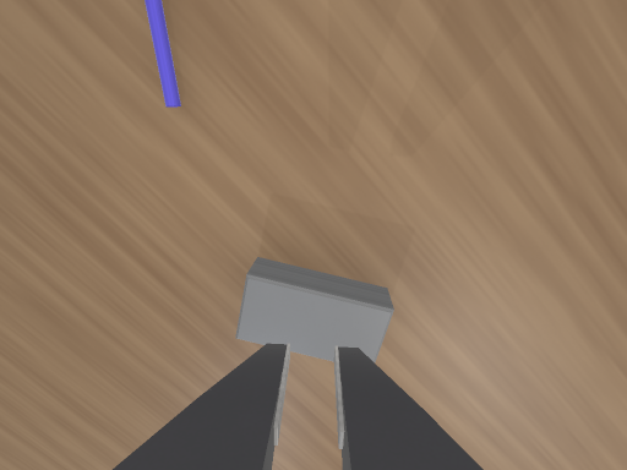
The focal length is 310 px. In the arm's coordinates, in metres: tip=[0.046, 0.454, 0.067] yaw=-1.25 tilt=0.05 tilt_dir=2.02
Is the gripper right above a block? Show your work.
Block: pixel (312, 310)
Going straight down, the gripper lands at: (316, 314)
Error right in the image ≈ -0.001 m
Error up in the image ≈ 0.003 m
Image right, in the arm's axes = (cos(yaw), sin(yaw)) = (cos(-1.25), sin(-1.25)) = (0.315, -0.949)
Image up, in the arm's axes = (-sin(yaw), cos(yaw)) = (0.949, 0.315)
Move = error right * image right + error up * image up = -0.001 * (0.315, -0.949) + 0.003 * (0.949, 0.315) = (0.003, 0.002) m
New position = tip + move = (0.046, 0.454) + (0.003, 0.002) = (0.049, 0.456) m
Distance to move = sqrt(0.003^2 + 0.002^2) = 0.004 m
Lined up (within 0.02 m)? 0.004 < 0.02, so yes
